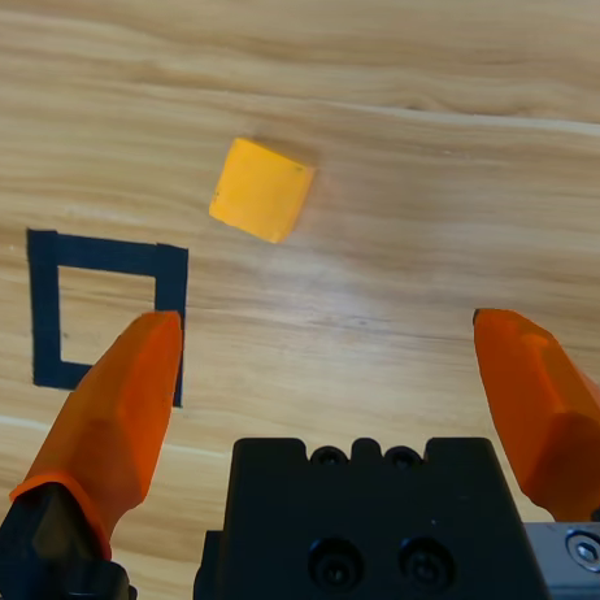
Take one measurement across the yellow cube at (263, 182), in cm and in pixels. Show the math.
Physical size ≈ 3.9 cm
Endpoints: (243, 229), (276, 153)
Size in pixels = √((276 - 243)² + (229 - 153)²) = 83 px
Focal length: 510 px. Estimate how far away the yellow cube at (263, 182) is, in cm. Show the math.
Distance = focal length · physical size / size in pixels = 510 · 3.9 / 83 = 24.0 cm
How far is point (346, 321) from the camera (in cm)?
29.4
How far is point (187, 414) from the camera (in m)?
0.32
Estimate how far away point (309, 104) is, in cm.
26.6
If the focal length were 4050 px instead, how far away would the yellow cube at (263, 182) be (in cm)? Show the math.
Distance = focal length · physical size / size in pixels = 4050 · 3.9 / 83 = 190.3 cm
